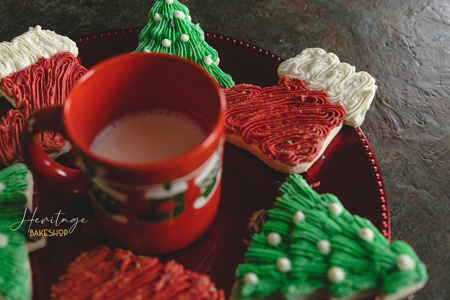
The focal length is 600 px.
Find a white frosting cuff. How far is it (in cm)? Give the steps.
Location: (333, 81)
Edge pixels: (294, 57), (369, 104)
Size in pixels = √((369 - 294)² + (104 - 57)²) = 89 px
Physical size ≈ 5.9 cm
Distance from the camera = focal length · physical size / size in pixels = 600 · 5.9 / 89 = 39.8 cm
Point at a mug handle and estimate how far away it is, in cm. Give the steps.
Location: (42, 159)
Edge pixels: (33, 113), (64, 192)
Size in pixels = √((64 - 33)² + (192 - 113)²) = 85 px
Physical size ≈ 4.5 cm
Distance from the camera = focal length · physical size / size in pixels = 600 · 4.5 / 85 = 31.8 cm
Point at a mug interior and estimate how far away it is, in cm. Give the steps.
Location: (141, 94)
Edge pixels: (65, 103), (218, 84)
Size in pixels = √((218 - 65)² + (103 - 84)²) = 154 px
Physical size ≈ 8.0 cm
Distance from the camera = focal length · physical size / size in pixels = 600 · 8.0 / 154 = 31.2 cm
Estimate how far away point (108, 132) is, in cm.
32.9
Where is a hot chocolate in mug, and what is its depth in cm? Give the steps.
Location: (141, 148)
Edge pixels: (96, 65), (191, 241)
Size in pixels = √((191 - 96)² + (241 - 65)²) = 200 px
Physical size ≈ 10.2 cm
Distance from the camera = focal length · physical size / size in pixels = 600 · 10.2 / 200 = 30.6 cm
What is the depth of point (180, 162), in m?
0.265
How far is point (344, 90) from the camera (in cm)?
39.1
